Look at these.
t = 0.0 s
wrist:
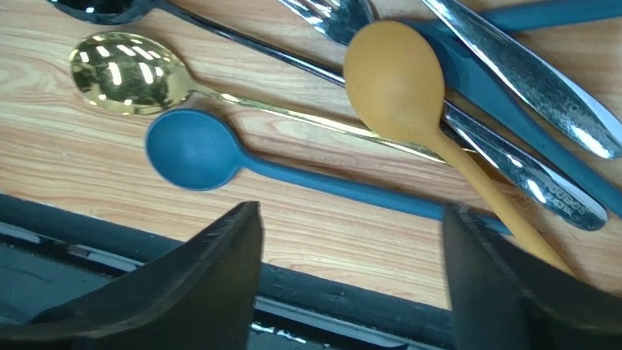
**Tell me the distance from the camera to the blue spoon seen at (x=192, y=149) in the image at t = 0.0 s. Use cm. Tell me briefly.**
25.0 cm, roughly.

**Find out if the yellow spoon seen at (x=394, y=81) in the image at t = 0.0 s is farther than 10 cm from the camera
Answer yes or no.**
yes

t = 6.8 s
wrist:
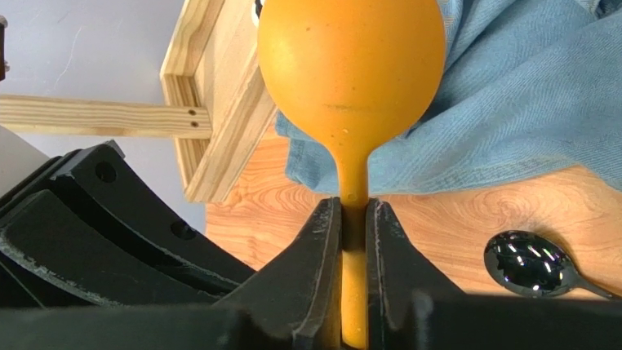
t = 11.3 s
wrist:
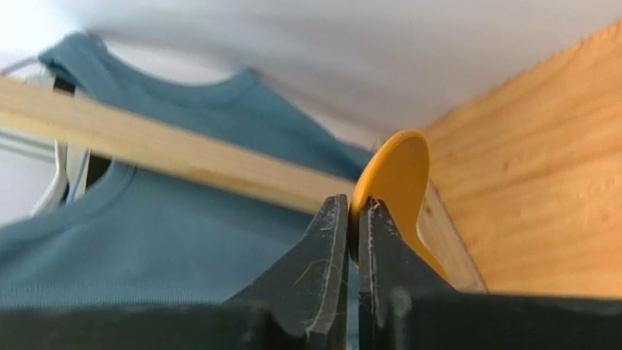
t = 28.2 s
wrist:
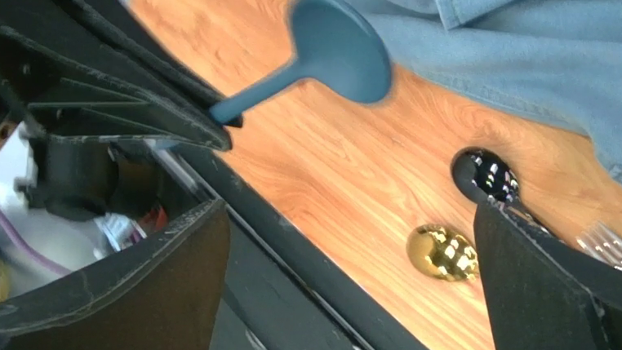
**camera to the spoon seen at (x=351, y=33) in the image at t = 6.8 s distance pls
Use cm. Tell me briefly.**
Estimated at 11.2 cm.

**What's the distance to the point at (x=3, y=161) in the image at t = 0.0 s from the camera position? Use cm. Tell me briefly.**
I'd say 33.9 cm.

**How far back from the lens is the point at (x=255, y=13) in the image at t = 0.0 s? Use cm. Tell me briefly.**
About 21.8 cm from the camera.

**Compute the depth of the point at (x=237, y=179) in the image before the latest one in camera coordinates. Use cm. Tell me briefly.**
I'd estimate 46.7 cm.

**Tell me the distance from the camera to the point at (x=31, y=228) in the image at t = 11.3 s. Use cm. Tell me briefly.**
I'd estimate 36.6 cm.

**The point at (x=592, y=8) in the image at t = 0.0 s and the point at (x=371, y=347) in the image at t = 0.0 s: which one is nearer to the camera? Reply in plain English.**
Should be the point at (x=592, y=8) in the image at t = 0.0 s.

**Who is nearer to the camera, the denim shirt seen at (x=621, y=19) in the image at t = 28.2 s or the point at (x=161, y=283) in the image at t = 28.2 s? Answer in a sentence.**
The point at (x=161, y=283) in the image at t = 28.2 s is the nearer one.

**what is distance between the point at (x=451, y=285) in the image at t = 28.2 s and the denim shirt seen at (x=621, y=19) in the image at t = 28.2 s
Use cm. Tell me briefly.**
It comes to 22.8 cm.

